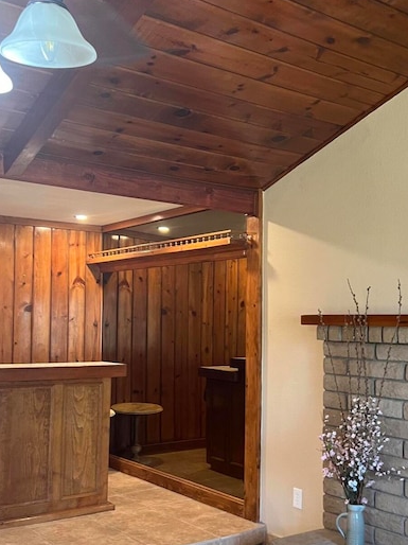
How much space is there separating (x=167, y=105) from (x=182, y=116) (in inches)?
5.1

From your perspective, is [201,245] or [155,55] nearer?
[155,55]

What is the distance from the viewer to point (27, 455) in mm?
4210

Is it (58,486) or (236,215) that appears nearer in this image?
(58,486)

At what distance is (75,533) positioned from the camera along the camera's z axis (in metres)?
3.94

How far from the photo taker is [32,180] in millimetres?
3479

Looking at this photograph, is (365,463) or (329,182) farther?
(329,182)

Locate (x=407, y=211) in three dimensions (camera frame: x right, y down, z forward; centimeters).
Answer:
(104, -31, 332)

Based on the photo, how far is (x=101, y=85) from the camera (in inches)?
115

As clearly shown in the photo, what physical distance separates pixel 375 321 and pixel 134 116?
1.59 m

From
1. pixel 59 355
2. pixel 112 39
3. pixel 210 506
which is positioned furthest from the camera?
pixel 59 355

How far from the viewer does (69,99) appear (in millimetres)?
2782

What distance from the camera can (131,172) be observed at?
3741 mm

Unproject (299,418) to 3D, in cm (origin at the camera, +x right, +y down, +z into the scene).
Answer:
(58, 88, 390)

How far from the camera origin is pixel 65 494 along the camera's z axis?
4.34 meters

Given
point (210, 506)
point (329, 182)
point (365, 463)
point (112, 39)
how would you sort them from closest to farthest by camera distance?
point (112, 39) < point (365, 463) < point (329, 182) < point (210, 506)

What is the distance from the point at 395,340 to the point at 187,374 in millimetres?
3694

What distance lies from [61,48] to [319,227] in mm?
2461

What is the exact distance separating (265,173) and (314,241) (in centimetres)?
54

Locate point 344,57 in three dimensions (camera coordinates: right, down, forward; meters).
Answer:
(0.65, -0.98, 3.03)

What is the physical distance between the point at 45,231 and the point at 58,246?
0.58ft

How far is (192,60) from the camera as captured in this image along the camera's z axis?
286 centimetres

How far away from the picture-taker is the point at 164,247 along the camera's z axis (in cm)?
497
